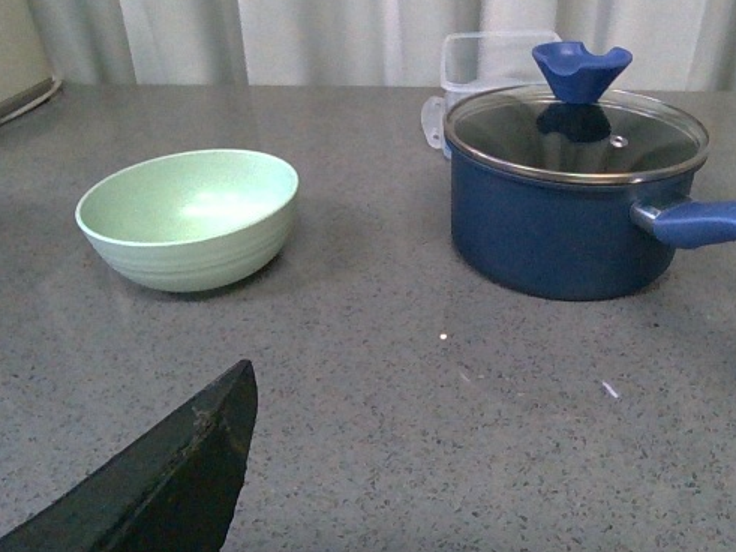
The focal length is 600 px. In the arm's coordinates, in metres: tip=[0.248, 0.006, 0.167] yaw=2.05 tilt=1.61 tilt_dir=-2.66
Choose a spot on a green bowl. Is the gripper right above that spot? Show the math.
Green bowl: pixel (185, 216)
Going straight down, the gripper lands: below the image
Gap right in the image ≈ -0.202 m
Gap up in the image ≈ 0.318 m
Image right, in the arm's axes = (cos(yaw), sin(yaw)) = (cos(2.05), sin(2.05)) = (-0.461, 0.887)
Image up, in the arm's axes = (-sin(yaw), cos(yaw)) = (-0.887, -0.461)
Move = gap right × image right + gap up × image up = -0.202 × (-0.461, 0.887) + 0.318 × (-0.887, -0.461) = (-0.189, -0.326) m
Goal = tip + move = (0.248, 0.006) + (-0.189, -0.326) = (0.059, -0.320) m
Length of the move = √((-0.189)² + (-0.326)²) = 0.377 m
Lined up (within 0.02 m)? 0.377 ≥ 0.02, so no
